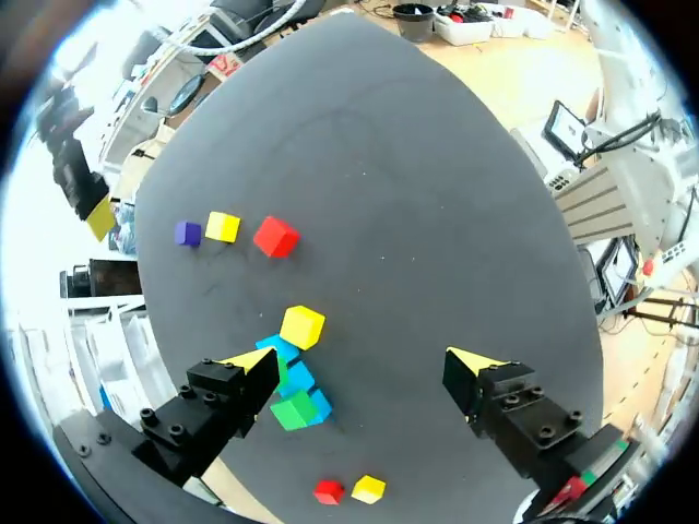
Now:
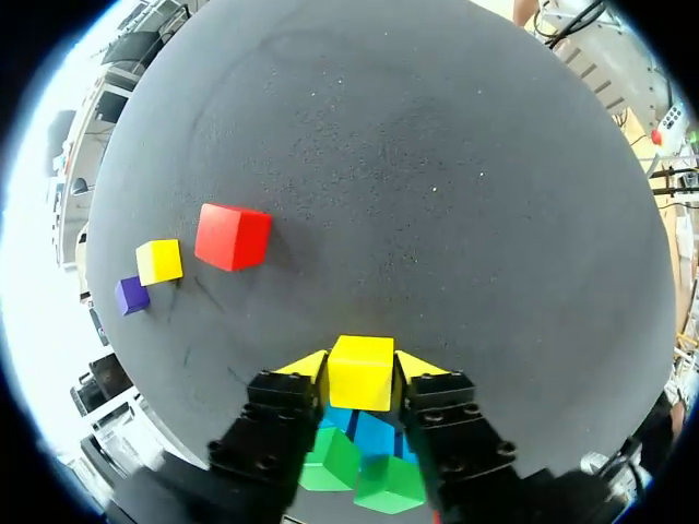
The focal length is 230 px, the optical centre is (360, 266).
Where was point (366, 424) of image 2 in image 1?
[299, 369]
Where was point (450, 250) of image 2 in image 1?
[381, 292]
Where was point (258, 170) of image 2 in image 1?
[303, 206]
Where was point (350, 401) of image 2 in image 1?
[298, 343]
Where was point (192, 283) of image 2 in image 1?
[239, 250]
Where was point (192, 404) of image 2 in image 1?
[193, 324]
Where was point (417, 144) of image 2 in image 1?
[389, 229]
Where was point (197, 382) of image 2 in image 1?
[208, 310]
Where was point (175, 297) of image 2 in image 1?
[221, 252]
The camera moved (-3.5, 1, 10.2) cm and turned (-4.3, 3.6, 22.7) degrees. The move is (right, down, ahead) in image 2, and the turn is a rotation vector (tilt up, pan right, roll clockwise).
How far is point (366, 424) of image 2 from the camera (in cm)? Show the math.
Match in image 1: (299, 369)
Lens distortion: too large to triangulate
Depth: about 12.3 cm
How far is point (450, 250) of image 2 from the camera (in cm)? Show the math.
Match in image 1: (381, 292)
Lens distortion: small
Corrected for the turn = (381, 292) rotated by (4.3, -3.6, -22.7) degrees = (372, 268)
Parallax in x = 372 - 450 = -78 px
Pixels from centre = 372 - 360 = 12 px
Depth = (focal length * move right - pixels from centre * move ahead) / parallax = (230 * (-3.5) - 12 * 10.2) / (-78) = (-805 - 122.4) / (-78) = -927.4 / (-78) = 11.9 cm
